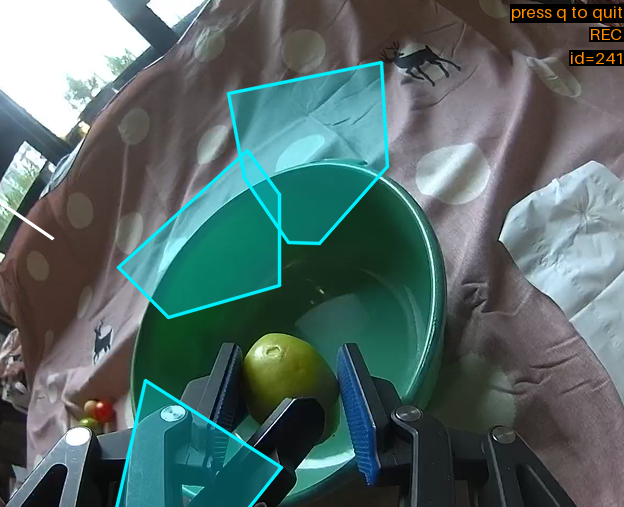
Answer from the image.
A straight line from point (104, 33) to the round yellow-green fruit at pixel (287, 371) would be one thousand three hundred forty-nine millimetres long.
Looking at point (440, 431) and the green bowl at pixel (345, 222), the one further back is the green bowl at pixel (345, 222).
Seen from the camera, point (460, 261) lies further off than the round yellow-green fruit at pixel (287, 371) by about eighty-seven millimetres.
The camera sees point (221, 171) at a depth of four hundred thirty-five millimetres.
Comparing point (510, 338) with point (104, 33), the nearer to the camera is point (510, 338).
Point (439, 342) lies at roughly one hundred eight millimetres from the camera.
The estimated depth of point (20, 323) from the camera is five hundred thirty-one millimetres.
